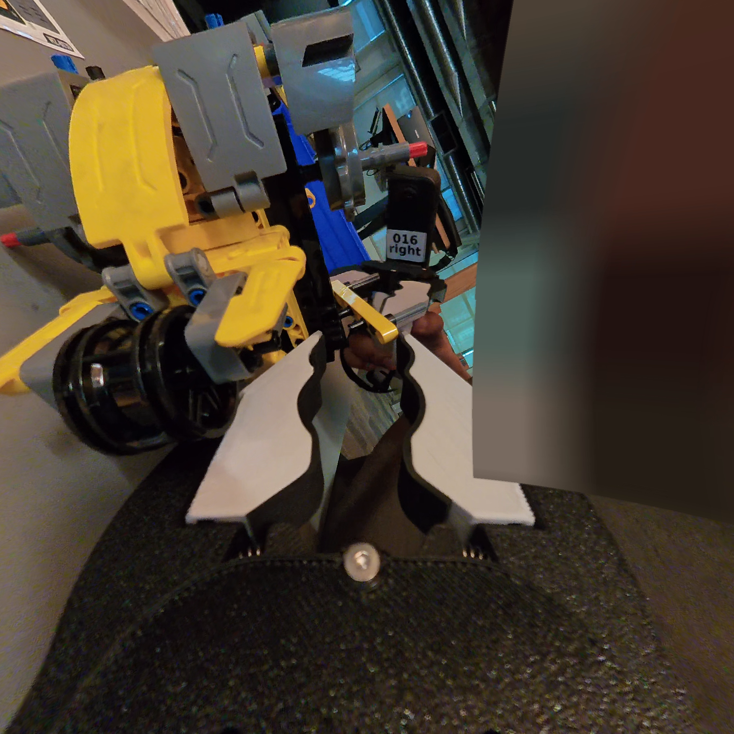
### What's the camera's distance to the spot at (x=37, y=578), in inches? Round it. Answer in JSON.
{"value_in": 4}

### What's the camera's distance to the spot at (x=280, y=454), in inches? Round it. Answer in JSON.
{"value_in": 3}

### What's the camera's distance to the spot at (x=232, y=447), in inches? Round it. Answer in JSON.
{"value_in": 3}

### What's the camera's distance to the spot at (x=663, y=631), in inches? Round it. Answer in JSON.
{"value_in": 6}

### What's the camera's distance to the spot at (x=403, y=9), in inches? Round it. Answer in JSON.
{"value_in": 192}

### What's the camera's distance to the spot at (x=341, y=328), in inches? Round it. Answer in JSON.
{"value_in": 6}

